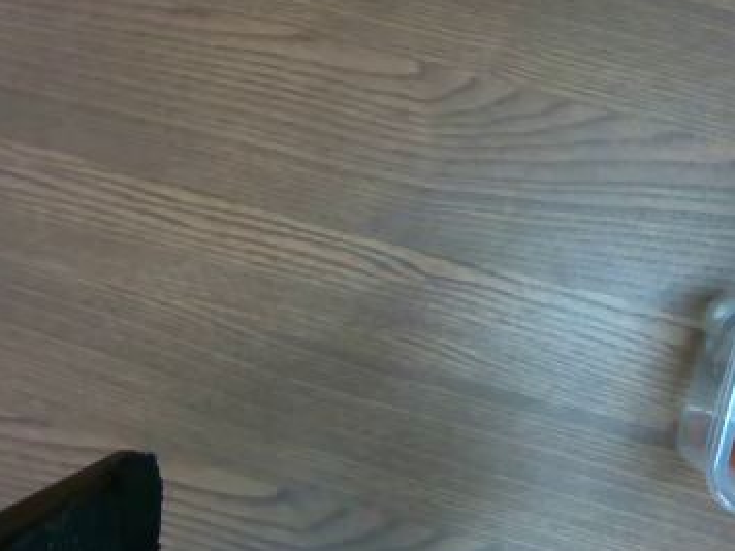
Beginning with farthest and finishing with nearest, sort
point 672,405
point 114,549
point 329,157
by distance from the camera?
point 329,157
point 672,405
point 114,549

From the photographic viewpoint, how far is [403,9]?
0.45 m

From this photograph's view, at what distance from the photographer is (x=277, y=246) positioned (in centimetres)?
44.2

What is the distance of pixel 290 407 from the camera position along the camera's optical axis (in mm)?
430

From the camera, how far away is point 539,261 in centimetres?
41.6

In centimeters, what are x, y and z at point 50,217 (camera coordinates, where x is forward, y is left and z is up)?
(46.6, 20.0, 3.8)

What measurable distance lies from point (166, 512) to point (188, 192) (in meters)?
0.20

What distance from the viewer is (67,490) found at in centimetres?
8.5

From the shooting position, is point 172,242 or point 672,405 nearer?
point 672,405

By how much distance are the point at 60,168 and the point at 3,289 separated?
3.34 inches

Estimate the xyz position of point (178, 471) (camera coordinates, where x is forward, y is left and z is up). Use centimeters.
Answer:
(43.6, 11.3, -11.9)

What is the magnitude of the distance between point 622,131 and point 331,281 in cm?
21.2

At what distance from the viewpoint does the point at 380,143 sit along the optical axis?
439 millimetres

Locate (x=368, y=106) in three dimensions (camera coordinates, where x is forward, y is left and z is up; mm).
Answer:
(443, -2, 111)

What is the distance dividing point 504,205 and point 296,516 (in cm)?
23.1

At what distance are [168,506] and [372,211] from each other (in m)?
0.22

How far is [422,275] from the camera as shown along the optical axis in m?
0.43

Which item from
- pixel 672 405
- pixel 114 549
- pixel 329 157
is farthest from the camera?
pixel 329 157

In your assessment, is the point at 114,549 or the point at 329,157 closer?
the point at 114,549

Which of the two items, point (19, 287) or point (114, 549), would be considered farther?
point (19, 287)

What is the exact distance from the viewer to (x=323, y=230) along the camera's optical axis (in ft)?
1.44

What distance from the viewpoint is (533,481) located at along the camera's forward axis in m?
0.40

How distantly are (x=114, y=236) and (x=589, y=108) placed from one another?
31.8 cm
